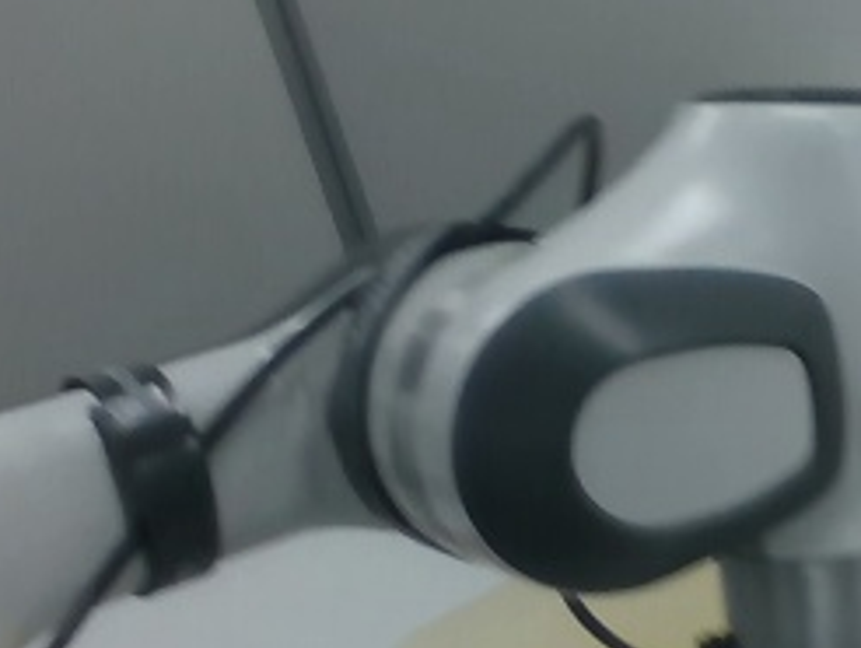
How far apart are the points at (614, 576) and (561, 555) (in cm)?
1.9
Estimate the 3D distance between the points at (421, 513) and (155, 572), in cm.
9.0
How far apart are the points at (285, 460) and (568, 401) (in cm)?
13.3
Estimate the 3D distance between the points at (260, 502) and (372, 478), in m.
0.05
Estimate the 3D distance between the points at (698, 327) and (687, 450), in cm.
3.2
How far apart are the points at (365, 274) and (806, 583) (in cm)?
15.9
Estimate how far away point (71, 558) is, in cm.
59.5
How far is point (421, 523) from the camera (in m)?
0.59
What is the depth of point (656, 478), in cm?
55.3
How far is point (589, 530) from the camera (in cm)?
55.1
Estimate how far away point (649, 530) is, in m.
0.55
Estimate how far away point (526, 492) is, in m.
0.55
